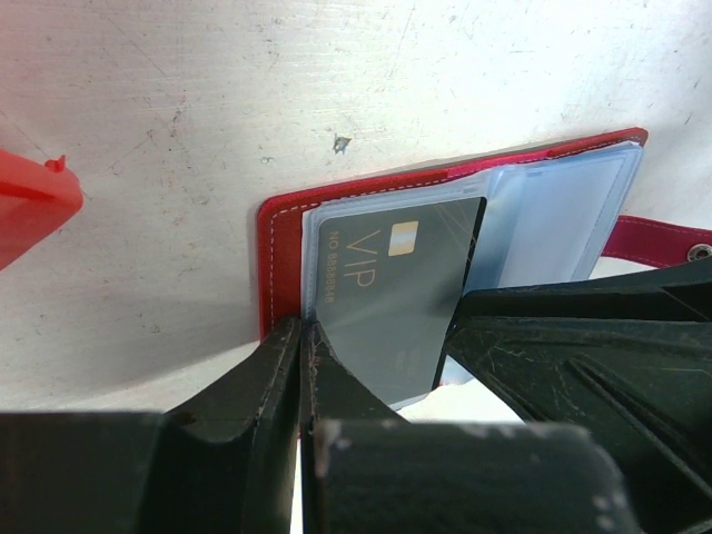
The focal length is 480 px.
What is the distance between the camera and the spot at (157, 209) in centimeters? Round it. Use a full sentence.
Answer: The camera is separated from the spot at (157, 209) by 11 cm.
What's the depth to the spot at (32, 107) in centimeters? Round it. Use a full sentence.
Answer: Relative to the camera, the spot at (32, 107) sits at a depth of 8 cm.
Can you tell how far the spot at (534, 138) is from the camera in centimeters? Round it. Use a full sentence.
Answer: Along the camera's viewing axis, the spot at (534, 138) is 16 cm out.
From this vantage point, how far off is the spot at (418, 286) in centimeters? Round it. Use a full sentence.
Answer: From the lens, the spot at (418, 286) is about 16 cm away.
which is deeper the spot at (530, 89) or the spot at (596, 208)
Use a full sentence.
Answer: Of the spot at (530, 89) and the spot at (596, 208), the camera is farther from the spot at (596, 208).
